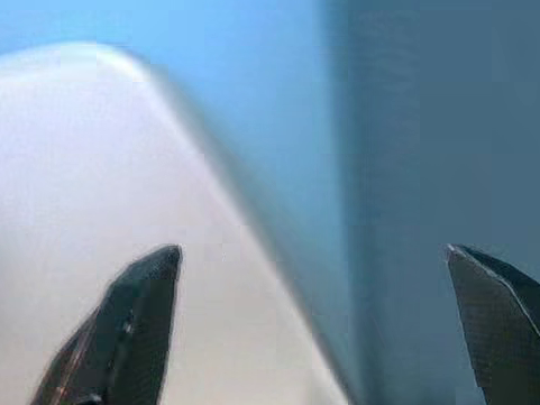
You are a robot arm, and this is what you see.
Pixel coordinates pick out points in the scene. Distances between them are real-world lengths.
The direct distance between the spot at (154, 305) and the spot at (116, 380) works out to 1.9 centimeters.
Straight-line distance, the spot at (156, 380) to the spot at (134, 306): 2.0 centimeters.
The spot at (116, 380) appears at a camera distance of 7.2 centimeters.
